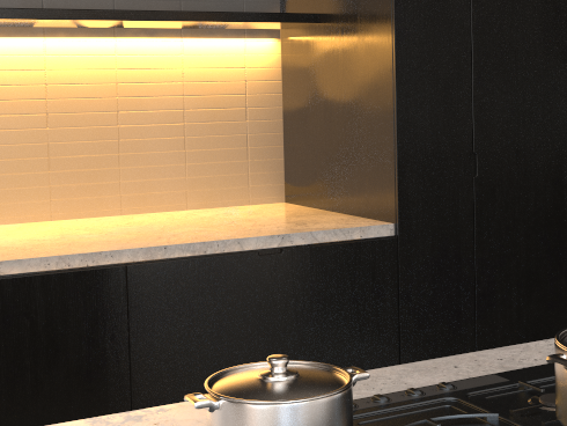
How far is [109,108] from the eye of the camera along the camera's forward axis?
450cm

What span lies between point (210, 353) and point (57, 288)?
0.61m

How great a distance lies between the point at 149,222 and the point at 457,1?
155cm

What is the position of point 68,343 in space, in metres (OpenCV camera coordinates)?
(-0.71, 0.43, 3.48)

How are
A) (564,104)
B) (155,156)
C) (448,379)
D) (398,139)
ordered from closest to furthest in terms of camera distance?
(448,379)
(398,139)
(564,104)
(155,156)

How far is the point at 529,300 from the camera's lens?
4.32 m

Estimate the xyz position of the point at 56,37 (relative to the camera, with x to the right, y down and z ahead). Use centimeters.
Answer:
(-96, -75, 437)

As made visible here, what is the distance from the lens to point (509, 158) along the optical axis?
13.8ft

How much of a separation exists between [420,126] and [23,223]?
1710 mm

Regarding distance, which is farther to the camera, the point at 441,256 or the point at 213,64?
the point at 213,64

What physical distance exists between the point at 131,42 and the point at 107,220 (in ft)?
2.60

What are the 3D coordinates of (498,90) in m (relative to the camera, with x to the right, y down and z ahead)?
(0.88, -0.50, 4.16)

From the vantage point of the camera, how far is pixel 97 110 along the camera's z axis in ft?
14.7

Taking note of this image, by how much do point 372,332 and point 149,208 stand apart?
1.23 meters

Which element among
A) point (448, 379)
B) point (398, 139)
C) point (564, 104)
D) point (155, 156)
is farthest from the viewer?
point (155, 156)

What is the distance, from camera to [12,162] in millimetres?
4342

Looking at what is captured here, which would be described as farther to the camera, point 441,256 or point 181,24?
point 181,24

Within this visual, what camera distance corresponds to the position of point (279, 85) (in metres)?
4.84

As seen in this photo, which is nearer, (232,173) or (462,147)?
(462,147)

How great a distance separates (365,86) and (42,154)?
1.40 metres

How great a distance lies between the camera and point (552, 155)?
431 centimetres

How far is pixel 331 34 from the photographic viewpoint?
437cm

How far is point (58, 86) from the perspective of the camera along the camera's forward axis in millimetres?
4395
